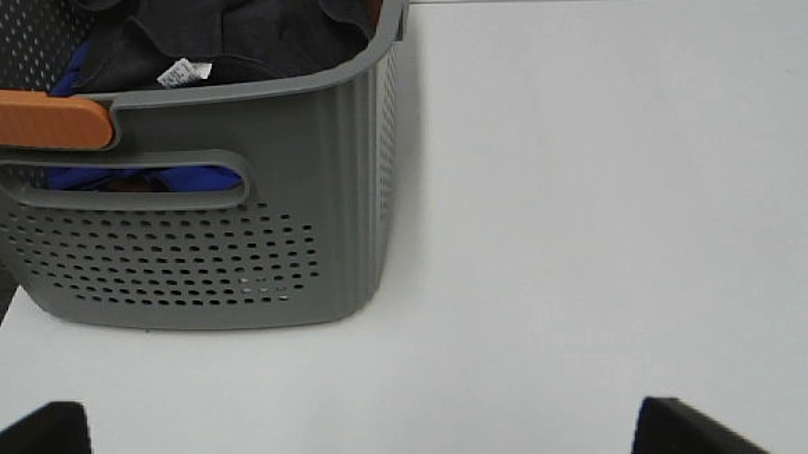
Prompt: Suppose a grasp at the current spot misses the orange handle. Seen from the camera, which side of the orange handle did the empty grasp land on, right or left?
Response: right

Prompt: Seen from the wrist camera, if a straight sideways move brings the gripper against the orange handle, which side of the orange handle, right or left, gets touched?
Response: right

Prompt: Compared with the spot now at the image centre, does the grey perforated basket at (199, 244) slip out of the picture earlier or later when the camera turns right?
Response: earlier

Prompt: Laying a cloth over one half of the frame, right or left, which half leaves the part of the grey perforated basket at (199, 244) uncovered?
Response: right

